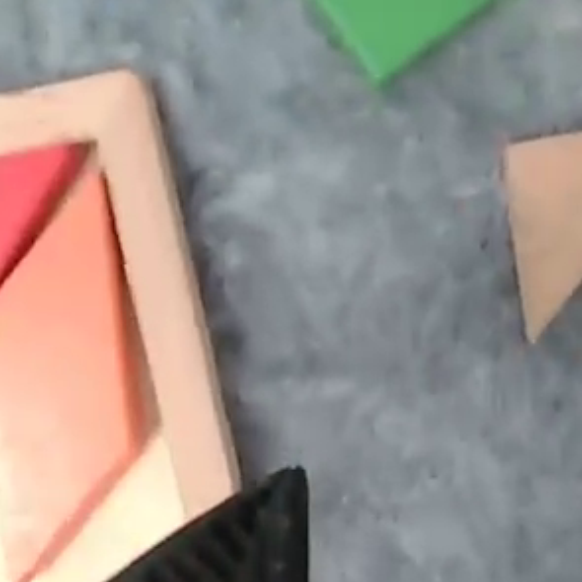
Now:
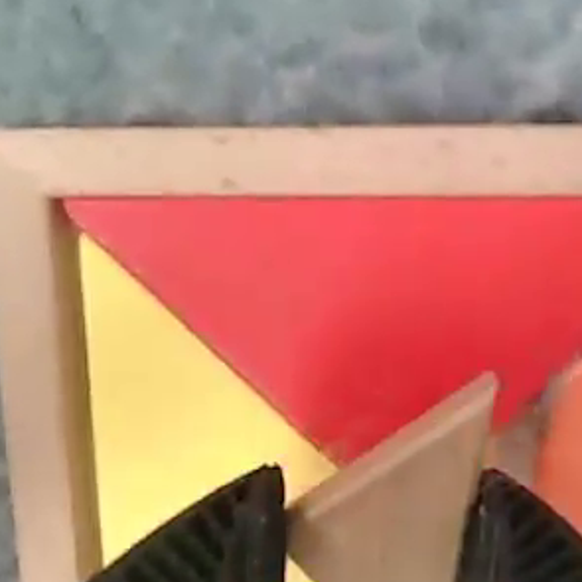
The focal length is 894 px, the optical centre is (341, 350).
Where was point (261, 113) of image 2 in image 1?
out of view
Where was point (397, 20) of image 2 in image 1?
out of view
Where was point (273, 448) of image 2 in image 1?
out of view
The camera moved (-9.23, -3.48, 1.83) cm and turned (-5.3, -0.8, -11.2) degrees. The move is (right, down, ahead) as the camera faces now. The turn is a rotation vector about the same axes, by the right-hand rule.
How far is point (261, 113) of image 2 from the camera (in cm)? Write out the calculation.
Match in image 1: out of view, so can't triangulate
Depth by eye ≈ 14.0 cm
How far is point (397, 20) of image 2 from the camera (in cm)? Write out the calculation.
Match in image 1: out of view, so can't triangulate
Depth by eye ≈ 13.6 cm
